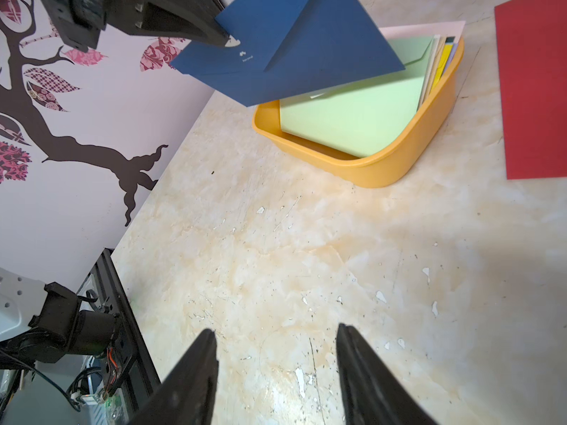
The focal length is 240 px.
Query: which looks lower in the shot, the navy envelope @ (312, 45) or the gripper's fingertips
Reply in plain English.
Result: In the shot, the gripper's fingertips appear lower than the navy envelope @ (312, 45).
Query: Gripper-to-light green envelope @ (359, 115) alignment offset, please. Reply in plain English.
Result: You'd go 8.9 centimeters right and 5.2 centimeters up.
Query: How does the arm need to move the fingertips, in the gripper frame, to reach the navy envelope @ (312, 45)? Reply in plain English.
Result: Head 2.6 centimeters right, 10.9 centimeters up and 16.1 centimeters forward.
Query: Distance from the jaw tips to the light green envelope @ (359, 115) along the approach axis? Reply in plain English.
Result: Something like 21.5 centimeters.
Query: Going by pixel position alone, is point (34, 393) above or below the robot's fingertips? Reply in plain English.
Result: Point (34, 393) appears below the robot's fingertips in the camera image.
